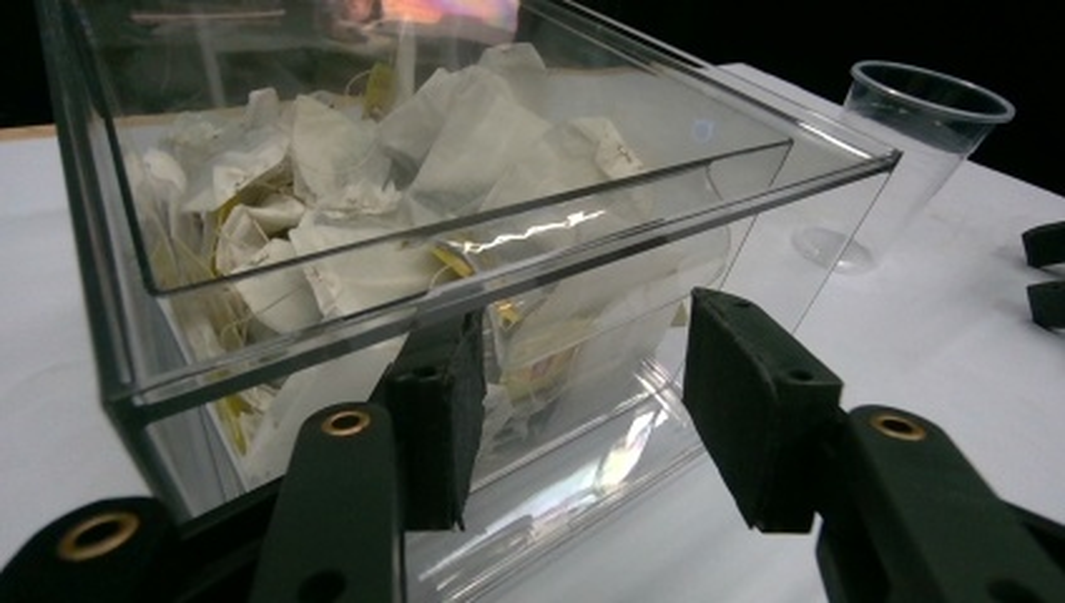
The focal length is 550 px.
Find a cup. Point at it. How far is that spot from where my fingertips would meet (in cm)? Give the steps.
Where the fingertips would meet: at (579, 338), depth ≈ 11.4 cm
Cup: at (923, 109), depth ≈ 24.2 cm
Ahead = object depth − fingertip depth = 24.2 − 11.4 = 12.8 cm
Right of the fingertips ≈ 16.5 cm
Down from the fingertips ≈ -9.4 cm
Distance = √(ahead² + right² + down²) = √(12.8² + 16.5² + (-9.4)²) = 22.9 cm
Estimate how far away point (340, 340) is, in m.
0.053
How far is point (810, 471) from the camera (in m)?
0.073
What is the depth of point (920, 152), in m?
0.251
